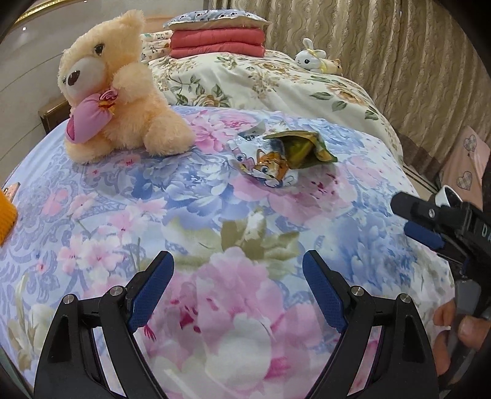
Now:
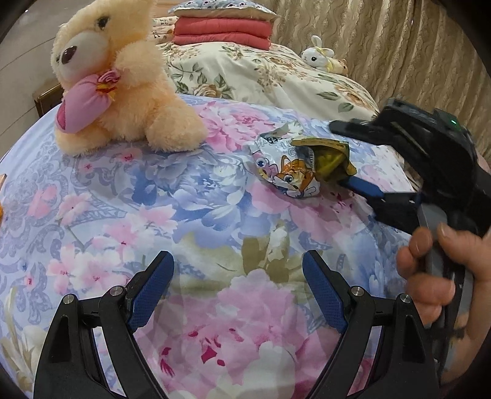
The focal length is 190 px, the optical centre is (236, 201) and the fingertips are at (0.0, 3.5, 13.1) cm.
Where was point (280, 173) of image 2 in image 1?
[257, 165]
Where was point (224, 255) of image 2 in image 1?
[205, 235]
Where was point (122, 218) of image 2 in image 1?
[122, 210]
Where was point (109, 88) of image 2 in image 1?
[109, 104]
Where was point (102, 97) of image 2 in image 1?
[104, 112]
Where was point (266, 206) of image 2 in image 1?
[246, 195]
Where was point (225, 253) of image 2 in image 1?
[206, 233]
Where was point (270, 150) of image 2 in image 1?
[246, 146]
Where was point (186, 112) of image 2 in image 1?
[175, 120]
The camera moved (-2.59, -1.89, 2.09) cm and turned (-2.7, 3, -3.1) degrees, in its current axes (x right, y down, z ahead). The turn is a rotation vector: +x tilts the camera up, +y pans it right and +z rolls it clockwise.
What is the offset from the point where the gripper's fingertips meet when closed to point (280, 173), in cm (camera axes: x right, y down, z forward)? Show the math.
In image 1: (257, 165)
Lens distortion: small
Corrected for the turn = (257, 165) rotated by (2.7, -3, 3.1) degrees = (249, 157)
Parallax in x = 249 - 280 = -31 px
Pixels from centre = 249 - 236 = 13 px
Depth = (focal length * move right - pixels from centre * move ahead) / parallax = (190 * (-2.59) - 13 * 2.09) / (-31) = (-492.1 - 27.17) / (-31) = -519.27 / (-31) = 16.8 cm
Right of the camera ≈ 4.0 cm
Down from the camera ≈ -2.6 cm
Offset = (right, down, depth) - fingertips = (4.0, -2.6, 16.8) - (0.0, 3.5, 13.1) = (4.0, -6.1, 3.7) cm
Is that point where the fingertips would close? no
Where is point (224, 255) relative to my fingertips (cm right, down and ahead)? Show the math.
In image 1: (205, 235)
Lens distortion: small
Corrected for the turn = (205, 235) rotated by (2.7, -3, 3.1) degrees = (193, 224)
Parallax in x = 193 - 224 = -31 px
Pixels from centre = 193 - 236 = -43 px
Depth = (focal length * move right - pixels from centre * move ahead) / parallax = (190 * (-2.59) - (-43) * 2.09) / (-31) = (-492.1 - (-89.87)) / (-31) = -402.23 / (-31) = 13.0 cm
Right of the camera = (x - centre x) * depth / focal length = (224 - 236) * 13.0 / 190 = -0.8 cm
Down from the camera = (y - centre y) * depth / focal length = (255 - 201) * 13.0 / 190 = 3.7 cm
Offset = (right, down, depth) - fingertips = (-0.8, 3.7, 13.0) - (0.0, 3.5, 13.1) = (-0.8, 0.2, -0.1) cm
Is that point where the fingertips would close? yes
